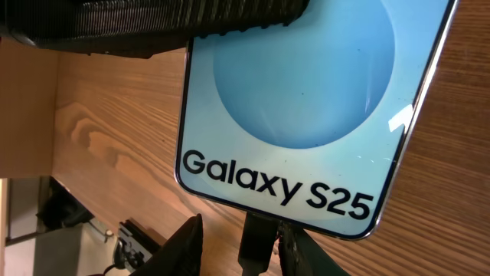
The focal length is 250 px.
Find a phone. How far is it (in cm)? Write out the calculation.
Position in the image: (305, 91)
Opposite edges: (186, 56), (413, 123)
Span in pixels = √((413 − 186)² + (123 − 56)²) = 237 px
True span ≈ 7.1 cm
Depth = focal length × true span ÷ span in pixels = 250 × 7.1 ÷ 237 = 7.5 cm
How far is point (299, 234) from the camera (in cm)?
7.7
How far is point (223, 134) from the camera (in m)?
0.083
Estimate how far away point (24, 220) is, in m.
2.135
